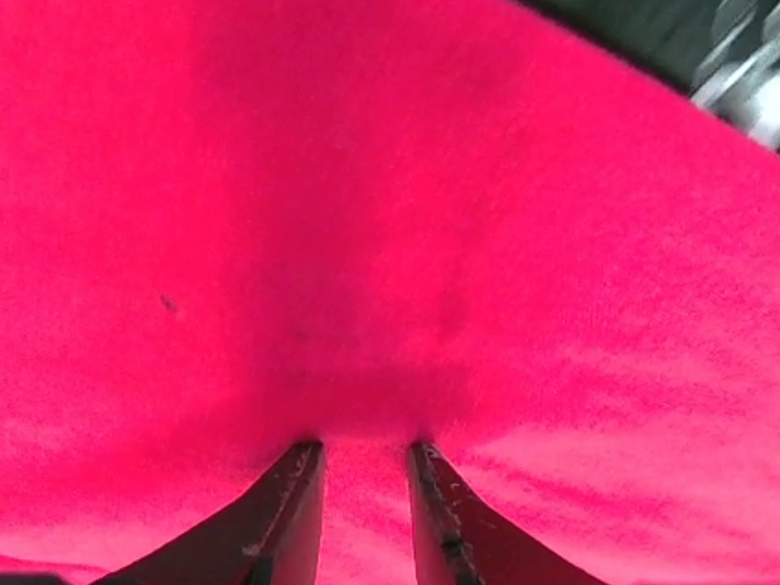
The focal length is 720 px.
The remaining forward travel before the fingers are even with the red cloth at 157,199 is 1.3 cm.
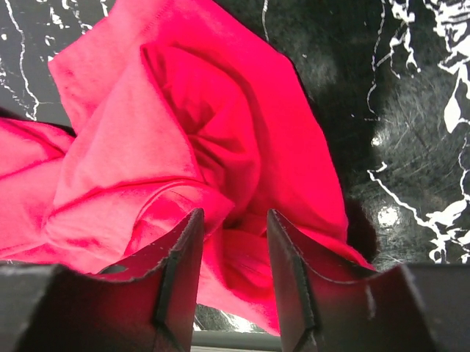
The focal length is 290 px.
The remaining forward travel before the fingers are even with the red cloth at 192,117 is 5.0 cm.
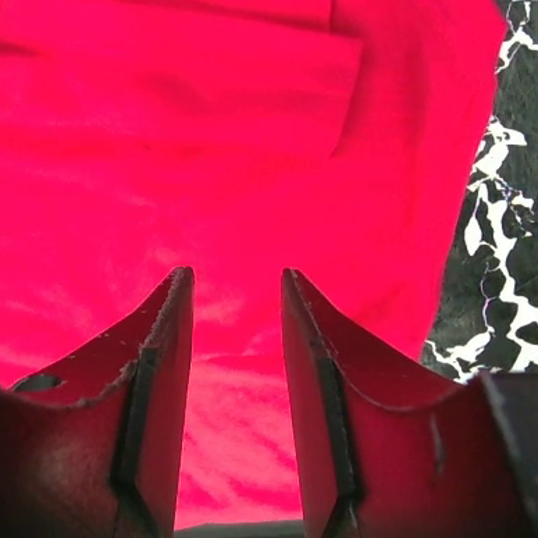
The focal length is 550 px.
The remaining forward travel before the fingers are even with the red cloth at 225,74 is 9.1 cm.
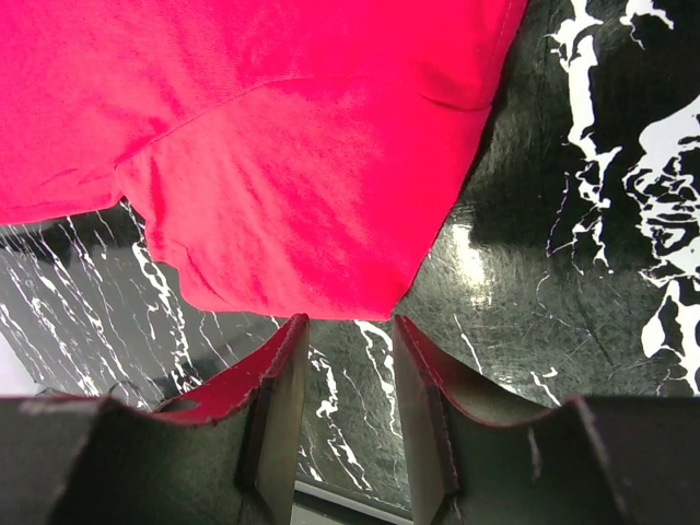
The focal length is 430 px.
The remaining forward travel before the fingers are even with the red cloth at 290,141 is 7.9 cm.
